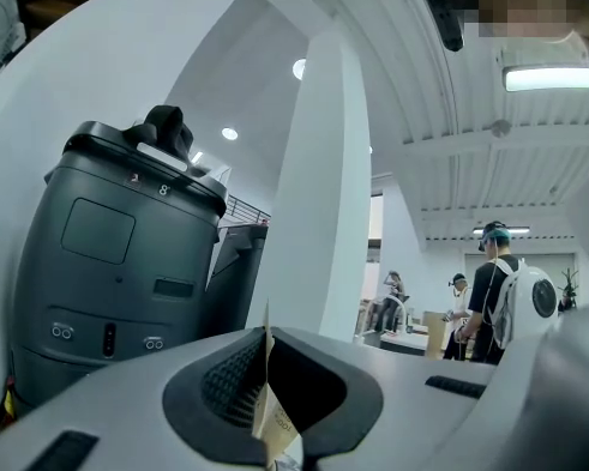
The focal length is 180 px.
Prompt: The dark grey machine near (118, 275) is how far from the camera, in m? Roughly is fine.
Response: 0.29 m

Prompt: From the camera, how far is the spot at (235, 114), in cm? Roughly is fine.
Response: 430 cm

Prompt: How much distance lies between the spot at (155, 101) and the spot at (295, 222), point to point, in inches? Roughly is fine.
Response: 96 in

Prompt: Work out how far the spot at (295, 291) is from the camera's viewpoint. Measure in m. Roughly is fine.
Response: 0.42 m

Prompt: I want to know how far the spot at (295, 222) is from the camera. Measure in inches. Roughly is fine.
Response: 19 in

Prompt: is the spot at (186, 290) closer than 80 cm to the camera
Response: yes

